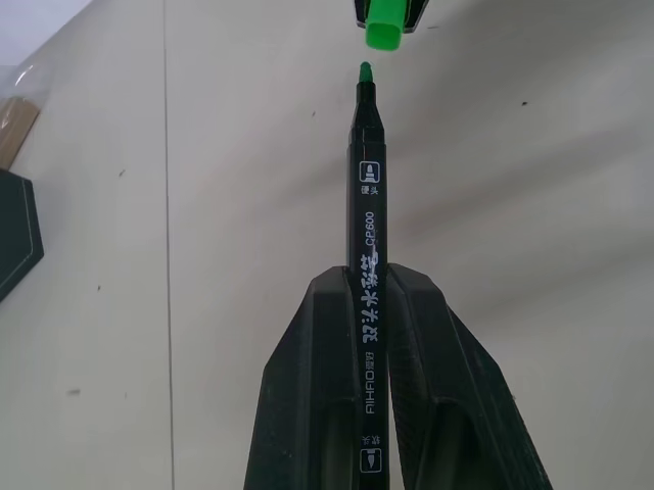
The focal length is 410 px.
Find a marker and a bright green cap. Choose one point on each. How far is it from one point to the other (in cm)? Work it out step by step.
Marker: at (366, 178), depth ≈ 9.9 cm
Bright green cap: at (384, 20), depth ≈ 11.4 cm
Gap across the image ≈ 4.8 cm
Depth gap = 11.4 − 9.9 = 1.5 cm
Total distance = √(gap across the image² + depth gap²) = √(4.8² + 1.5²) = 5.0 cm
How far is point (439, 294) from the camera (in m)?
0.078
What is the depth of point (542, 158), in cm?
16.9
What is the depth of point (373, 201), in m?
0.098
